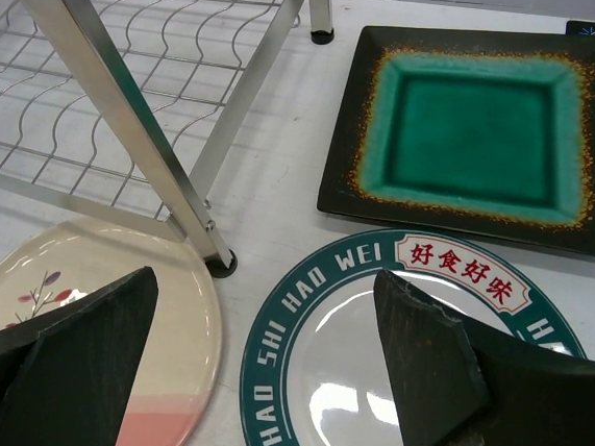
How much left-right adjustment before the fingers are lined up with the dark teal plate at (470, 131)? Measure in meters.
Right by 0.154 metres
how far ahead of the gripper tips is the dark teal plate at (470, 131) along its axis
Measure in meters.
About 0.186 metres
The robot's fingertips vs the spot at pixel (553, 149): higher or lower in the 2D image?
Lower
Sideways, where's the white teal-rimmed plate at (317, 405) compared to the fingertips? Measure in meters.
Right by 0.028 metres
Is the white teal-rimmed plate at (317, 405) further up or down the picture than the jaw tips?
Down
